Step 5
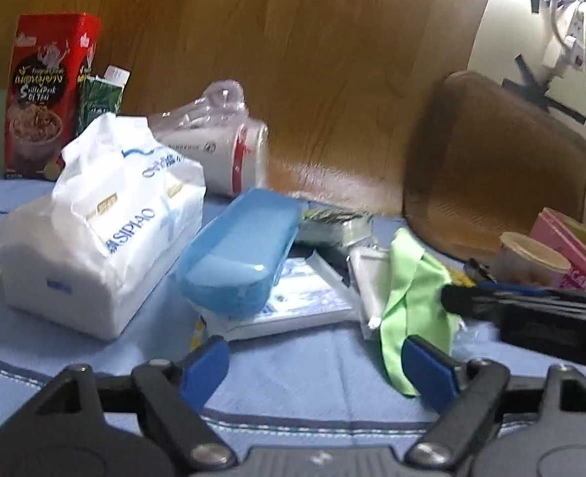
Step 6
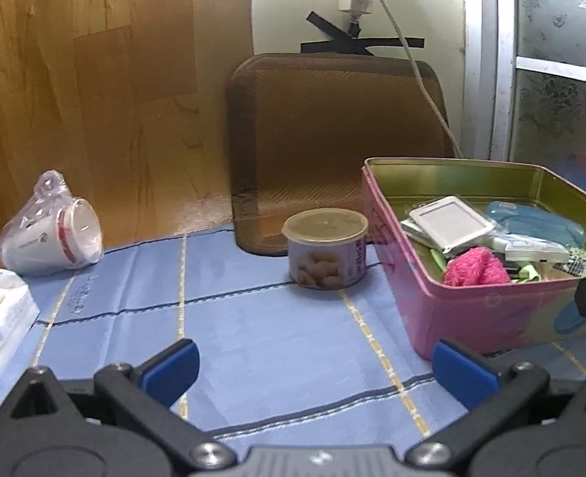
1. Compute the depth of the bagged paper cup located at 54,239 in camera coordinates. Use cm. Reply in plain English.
The depth is 42.2 centimeters.
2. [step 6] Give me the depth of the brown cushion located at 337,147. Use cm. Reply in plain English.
It's about 56.4 centimeters away.
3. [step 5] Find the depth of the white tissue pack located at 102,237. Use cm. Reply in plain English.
18.0 centimeters, roughly.
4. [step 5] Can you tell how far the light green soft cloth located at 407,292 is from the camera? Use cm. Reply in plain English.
Maybe 24.3 centimeters.
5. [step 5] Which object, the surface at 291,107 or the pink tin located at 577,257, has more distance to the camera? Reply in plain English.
That would be the surface at 291,107.
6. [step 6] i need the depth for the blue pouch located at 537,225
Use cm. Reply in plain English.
Roughly 40.6 centimeters.
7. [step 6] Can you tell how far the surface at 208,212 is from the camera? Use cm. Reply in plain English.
The camera is 56.6 centimeters from the surface at 208,212.
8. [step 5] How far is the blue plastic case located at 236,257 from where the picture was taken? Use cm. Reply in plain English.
Approximately 19.5 centimeters.
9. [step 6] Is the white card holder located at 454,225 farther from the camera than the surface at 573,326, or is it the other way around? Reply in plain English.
The white card holder located at 454,225 is the farther one.
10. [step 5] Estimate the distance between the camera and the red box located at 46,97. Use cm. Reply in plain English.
It's roughly 31.6 centimeters from the lens.
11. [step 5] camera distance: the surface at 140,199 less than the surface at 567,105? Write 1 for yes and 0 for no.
1
